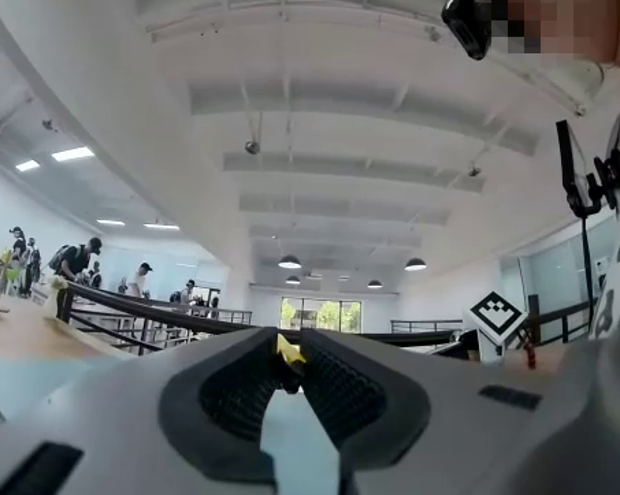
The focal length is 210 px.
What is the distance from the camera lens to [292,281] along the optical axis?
6878 mm

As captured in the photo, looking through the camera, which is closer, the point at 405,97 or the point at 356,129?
the point at 405,97

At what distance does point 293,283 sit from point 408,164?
5017 millimetres

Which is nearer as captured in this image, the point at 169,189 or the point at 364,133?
the point at 169,189

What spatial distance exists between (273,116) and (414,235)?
5.122 metres

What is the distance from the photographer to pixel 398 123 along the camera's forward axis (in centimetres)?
265.3

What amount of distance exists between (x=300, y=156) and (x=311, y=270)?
4.426 meters

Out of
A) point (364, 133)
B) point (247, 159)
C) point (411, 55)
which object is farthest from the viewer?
point (247, 159)

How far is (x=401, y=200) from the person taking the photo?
467.4 cm

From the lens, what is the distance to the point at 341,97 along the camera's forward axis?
2.336 metres

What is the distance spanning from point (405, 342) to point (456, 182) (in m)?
4.219

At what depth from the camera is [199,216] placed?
319.2 cm

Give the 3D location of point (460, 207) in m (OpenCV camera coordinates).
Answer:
(3.916, -0.975, 4.730)

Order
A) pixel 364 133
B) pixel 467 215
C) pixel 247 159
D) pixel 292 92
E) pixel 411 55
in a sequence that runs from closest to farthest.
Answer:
1. pixel 411 55
2. pixel 292 92
3. pixel 364 133
4. pixel 247 159
5. pixel 467 215

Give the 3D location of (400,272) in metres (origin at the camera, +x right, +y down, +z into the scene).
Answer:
(3.223, 0.923, 7.156)

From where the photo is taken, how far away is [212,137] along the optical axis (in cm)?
289.9

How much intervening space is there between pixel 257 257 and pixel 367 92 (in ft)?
19.666

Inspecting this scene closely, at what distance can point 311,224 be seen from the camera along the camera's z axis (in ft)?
18.244

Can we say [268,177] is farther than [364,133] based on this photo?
Yes

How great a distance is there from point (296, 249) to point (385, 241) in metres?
2.763

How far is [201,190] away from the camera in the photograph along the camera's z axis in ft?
10.252

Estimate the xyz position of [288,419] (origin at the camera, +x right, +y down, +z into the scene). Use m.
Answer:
(-0.059, 0.574, 0.582)

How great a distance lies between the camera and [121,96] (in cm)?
113.9
